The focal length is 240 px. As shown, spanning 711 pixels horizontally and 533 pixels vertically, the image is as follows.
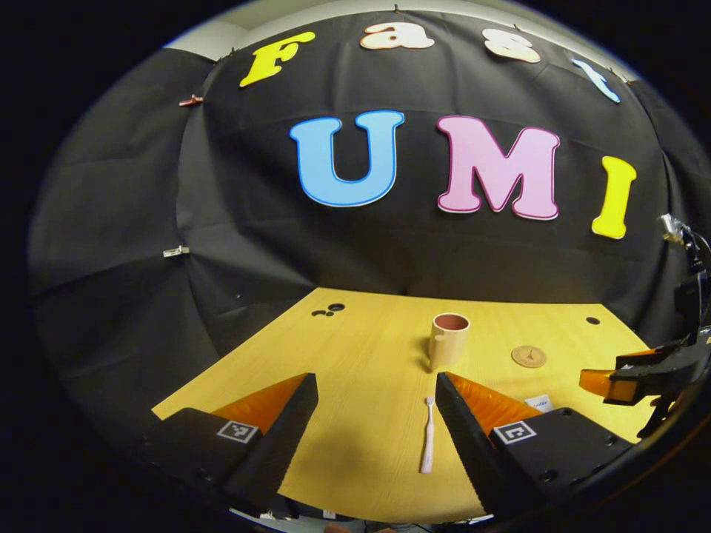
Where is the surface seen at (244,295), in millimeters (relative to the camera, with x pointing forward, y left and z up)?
(756, 387, -112)

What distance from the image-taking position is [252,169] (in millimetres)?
656

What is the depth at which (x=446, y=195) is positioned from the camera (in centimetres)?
56.3

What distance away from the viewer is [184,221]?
0.61 m

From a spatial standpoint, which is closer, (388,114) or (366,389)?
(366,389)

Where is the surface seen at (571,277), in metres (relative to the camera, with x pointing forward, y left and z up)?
(0.541, -0.708, -0.035)

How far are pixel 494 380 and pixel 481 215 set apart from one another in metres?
0.47

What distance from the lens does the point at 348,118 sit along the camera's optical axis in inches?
21.38

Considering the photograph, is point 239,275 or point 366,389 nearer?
point 366,389

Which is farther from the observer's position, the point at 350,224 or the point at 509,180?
the point at 350,224

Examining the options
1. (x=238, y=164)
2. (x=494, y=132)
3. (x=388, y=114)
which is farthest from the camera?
(x=238, y=164)

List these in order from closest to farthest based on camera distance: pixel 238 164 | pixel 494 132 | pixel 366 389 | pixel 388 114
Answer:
pixel 366 389 → pixel 494 132 → pixel 388 114 → pixel 238 164

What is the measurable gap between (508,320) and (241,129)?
43.38 inches

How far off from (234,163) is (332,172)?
0.36 meters

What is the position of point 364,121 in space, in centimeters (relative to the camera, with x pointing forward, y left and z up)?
(53.3, -1.2, 45.0)

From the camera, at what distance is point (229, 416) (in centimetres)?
8.5

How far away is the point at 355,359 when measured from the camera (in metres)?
0.47

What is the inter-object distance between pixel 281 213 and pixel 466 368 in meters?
0.70

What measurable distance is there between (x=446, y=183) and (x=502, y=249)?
27.1 centimetres

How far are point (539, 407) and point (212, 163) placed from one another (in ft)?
3.77

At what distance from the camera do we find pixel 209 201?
66.2 centimetres

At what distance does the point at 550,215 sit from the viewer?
0.48m

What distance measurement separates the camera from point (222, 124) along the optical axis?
24.06 inches
